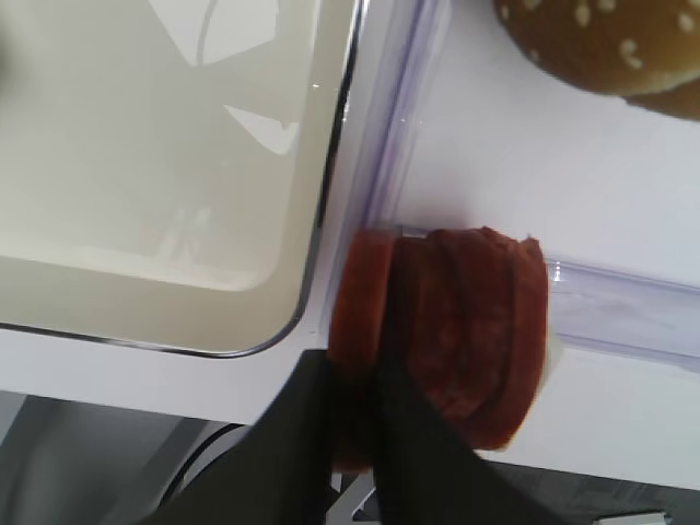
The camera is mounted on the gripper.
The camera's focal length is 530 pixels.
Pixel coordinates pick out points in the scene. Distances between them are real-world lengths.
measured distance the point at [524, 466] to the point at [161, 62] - 22.9 centimetres
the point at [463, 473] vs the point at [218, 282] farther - The point at [218, 282]
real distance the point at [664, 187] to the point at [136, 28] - 17.1 centimetres
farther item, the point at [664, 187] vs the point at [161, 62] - The point at [664, 187]
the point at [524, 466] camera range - 25.3 centimetres
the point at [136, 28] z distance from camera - 14.9 centimetres
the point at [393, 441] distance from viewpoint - 8.3 centimetres
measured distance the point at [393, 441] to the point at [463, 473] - 1.4 centimetres
